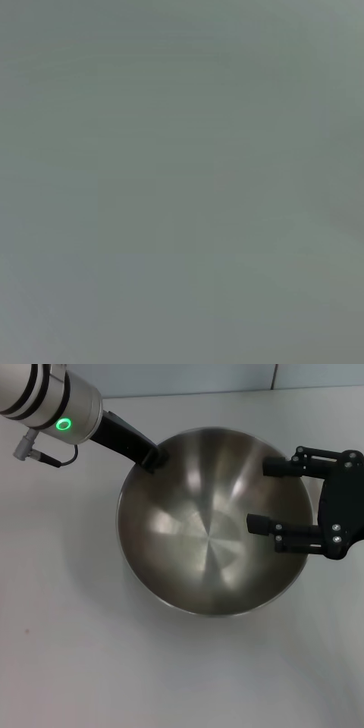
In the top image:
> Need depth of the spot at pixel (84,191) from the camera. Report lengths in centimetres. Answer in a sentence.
The range from the camera to the spot at pixel (84,191) is 35.8 cm.
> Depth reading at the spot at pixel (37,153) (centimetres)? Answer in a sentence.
From the look of it, the spot at pixel (37,153) is 36.4 cm from the camera.
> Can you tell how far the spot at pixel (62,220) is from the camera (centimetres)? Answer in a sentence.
The camera sees the spot at pixel (62,220) at a depth of 35.0 cm.
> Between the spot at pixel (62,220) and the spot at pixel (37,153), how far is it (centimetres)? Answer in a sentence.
The estimated distance from the spot at pixel (62,220) to the spot at pixel (37,153) is 2.8 cm.
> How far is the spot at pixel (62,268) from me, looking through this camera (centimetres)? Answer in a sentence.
The depth of the spot at pixel (62,268) is 34.0 cm.
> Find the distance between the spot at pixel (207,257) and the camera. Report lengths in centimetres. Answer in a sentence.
The spot at pixel (207,257) has a depth from the camera of 34.9 cm.
